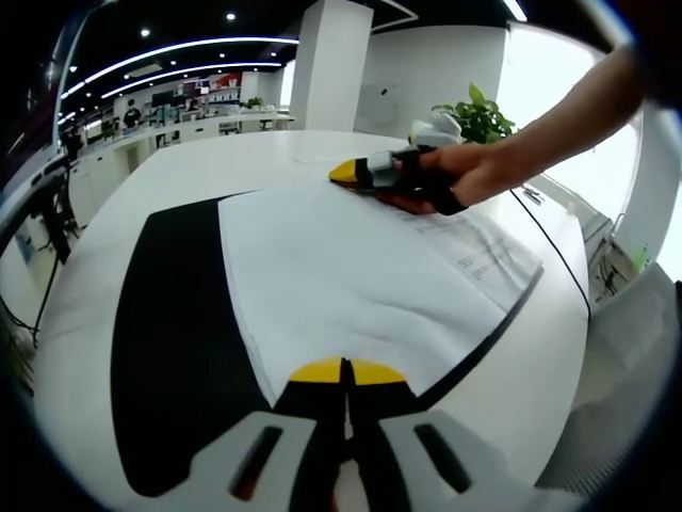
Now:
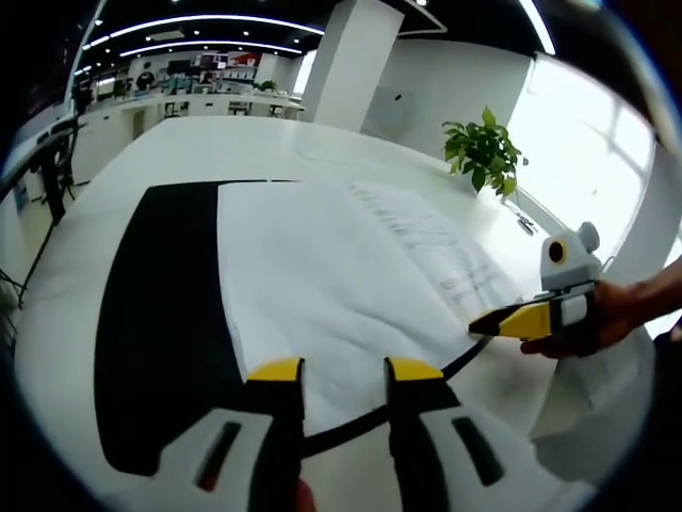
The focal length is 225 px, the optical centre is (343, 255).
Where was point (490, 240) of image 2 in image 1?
[499, 214]
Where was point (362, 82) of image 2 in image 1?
[346, 83]
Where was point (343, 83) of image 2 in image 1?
[327, 87]
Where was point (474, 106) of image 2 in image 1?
[459, 86]
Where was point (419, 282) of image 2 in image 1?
[436, 264]
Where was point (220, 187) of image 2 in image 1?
[219, 203]
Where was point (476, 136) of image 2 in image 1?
[467, 114]
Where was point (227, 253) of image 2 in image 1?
[235, 264]
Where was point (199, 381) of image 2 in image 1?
[219, 397]
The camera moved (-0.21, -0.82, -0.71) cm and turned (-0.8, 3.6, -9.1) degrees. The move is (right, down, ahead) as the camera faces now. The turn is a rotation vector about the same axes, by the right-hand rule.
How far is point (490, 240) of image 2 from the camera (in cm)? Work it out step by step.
In image 1: (499, 214)
Lens distortion: too large to triangulate
Estimated depth ~ 42.2 cm
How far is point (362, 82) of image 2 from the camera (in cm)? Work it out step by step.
In image 1: (346, 83)
Lens distortion: too large to triangulate
Estimated depth ~ 224.6 cm
